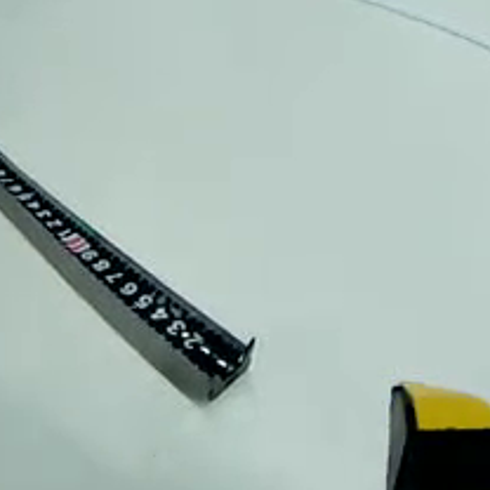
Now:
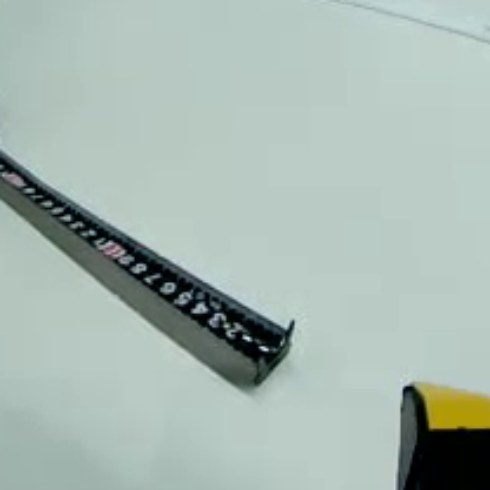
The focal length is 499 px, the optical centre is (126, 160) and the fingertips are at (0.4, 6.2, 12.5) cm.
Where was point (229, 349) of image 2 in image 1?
[185, 361]
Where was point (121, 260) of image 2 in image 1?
[84, 255]
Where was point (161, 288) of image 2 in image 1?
[121, 288]
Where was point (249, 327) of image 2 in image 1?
[208, 338]
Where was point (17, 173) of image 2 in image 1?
out of view
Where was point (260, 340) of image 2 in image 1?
[218, 353]
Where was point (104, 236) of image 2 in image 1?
[70, 228]
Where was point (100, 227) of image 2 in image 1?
[66, 217]
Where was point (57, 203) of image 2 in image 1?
[26, 188]
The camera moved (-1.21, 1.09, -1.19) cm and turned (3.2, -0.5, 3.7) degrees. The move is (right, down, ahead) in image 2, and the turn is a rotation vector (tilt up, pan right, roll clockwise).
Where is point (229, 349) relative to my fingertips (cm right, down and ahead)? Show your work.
Match in image 1: (185, 361)
Lens distortion: significant, but it mostly cancels in the depth
Without the rotation = (185, 361) rotated by (-3.2, 0.5, -3.7) degrees = (205, 390)
Shift in y = 390 - 349 = 41 px
Pixels from centre = 390 - 160 = 230 px
Depth = (focal length × move down - pixels from centre × move ahead) / shift = (499 × 1.09 - 230 × (-1.19)) / 41 = (543.91 - (-273.7)) / 41 = 817.61 / 41 = 19.9 cm
Right of the camera ≈ 4.4 cm
Down from the camera ≈ 8.1 cm
Offset = (right, down, depth) - fingertips = (4.4, 8.1, 19.9) - (0.4, 6.2, 12.5) = (4.0, 1.9, 7.4) cm
Between the fingers? no
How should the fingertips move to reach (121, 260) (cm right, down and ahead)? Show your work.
Match in image 1: (84, 255)
Lens distortion: small
Without the rotation = (84, 255) rotated by (-3.2, 0.5, -3.7) degrees = (95, 287)
Shift in y = 287 - 260 = 27 px
Pixels from centre = 287 - 160 = 127 px
Depth = (focal length × move down - pixels from centre × move ahead) / shift = (499 × 1.09 - 127 × (-1.19)) / 27 = (543.91 - (-151.13)) / 27 = 695.04 / 27 = 25.7 cm
Right of the camera = (x - centre x) × depth / focal length = (121 - 126) × 25.7 / 499 = -0.3 cm
Down from the camera = (y - centre y) × depth / focal length = (260 - 160) × 25.7 / 499 = 5.2 cm
Offset = (right, down, depth) - fingertips = (-0.3, 5.2, 25.7) - (0.4, 6.2, 12.5) = (-0.7, -1.0, 13.2) cm
Between the fingers? no
